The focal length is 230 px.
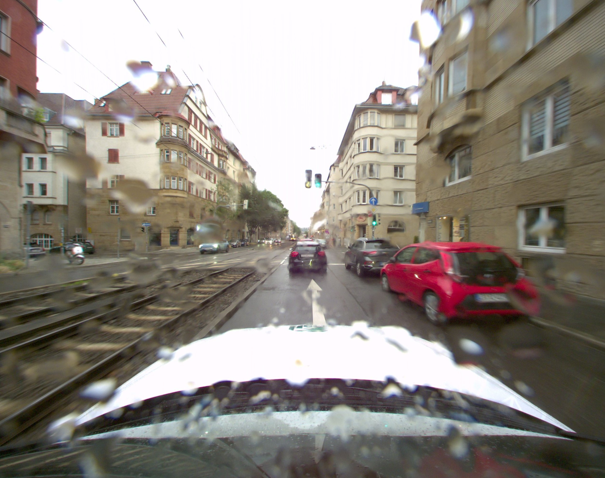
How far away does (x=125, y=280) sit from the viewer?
28.9ft

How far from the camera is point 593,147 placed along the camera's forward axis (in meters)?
5.39

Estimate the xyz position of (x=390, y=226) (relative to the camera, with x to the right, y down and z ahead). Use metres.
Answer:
(11.11, -1.52, 29.23)

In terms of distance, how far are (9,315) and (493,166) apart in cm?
1412

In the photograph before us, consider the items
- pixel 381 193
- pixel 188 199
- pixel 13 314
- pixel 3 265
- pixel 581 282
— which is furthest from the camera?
pixel 188 199

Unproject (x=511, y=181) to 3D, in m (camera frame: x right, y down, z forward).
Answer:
(6.87, -1.86, 7.54)

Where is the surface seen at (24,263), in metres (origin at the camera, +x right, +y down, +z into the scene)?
(-12.46, 1.08, 10.57)

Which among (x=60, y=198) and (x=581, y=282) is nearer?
(x=581, y=282)

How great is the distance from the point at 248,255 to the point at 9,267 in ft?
41.1

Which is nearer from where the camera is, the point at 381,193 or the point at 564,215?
the point at 564,215

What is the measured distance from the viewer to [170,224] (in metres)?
29.5

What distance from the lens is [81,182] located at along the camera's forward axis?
32.0 metres

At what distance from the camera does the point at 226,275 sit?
1059 cm

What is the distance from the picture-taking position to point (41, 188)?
29362mm

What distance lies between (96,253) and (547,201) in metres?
35.7

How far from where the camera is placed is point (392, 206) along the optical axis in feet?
94.4

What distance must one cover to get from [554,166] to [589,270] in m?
2.77

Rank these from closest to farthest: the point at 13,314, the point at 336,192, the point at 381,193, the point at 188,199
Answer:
the point at 13,314 → the point at 381,193 → the point at 188,199 → the point at 336,192

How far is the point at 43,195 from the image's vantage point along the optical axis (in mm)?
31573

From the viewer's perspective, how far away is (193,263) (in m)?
13.2

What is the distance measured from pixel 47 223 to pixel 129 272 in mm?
32232

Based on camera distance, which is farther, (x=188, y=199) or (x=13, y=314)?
(x=188, y=199)

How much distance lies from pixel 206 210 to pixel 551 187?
128 ft
